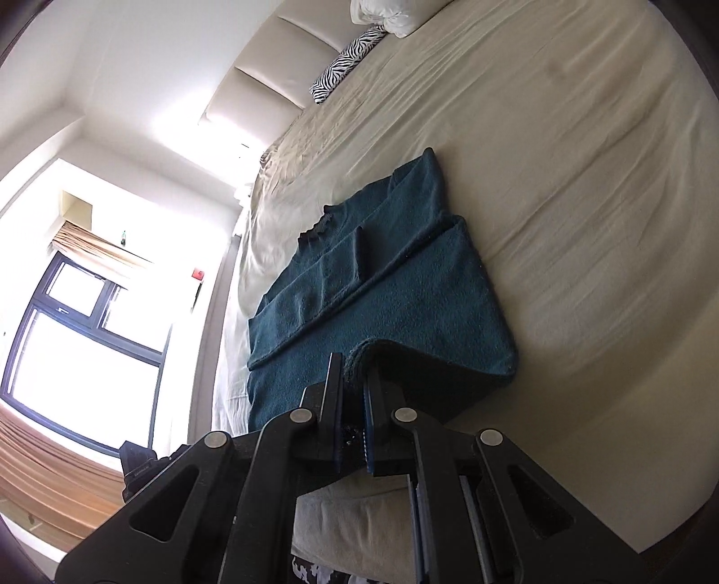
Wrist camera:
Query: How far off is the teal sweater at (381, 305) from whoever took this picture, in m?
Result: Roughly 0.326 m from the viewpoint.
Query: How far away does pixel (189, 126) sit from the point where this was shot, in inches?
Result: Around 63.7 in.
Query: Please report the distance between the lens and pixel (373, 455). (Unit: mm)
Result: It's roughly 67 mm from the lens.
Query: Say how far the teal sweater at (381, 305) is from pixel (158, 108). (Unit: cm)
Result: About 237.6 cm, straight-line.
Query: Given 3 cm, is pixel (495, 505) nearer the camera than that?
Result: no
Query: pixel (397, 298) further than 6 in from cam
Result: yes
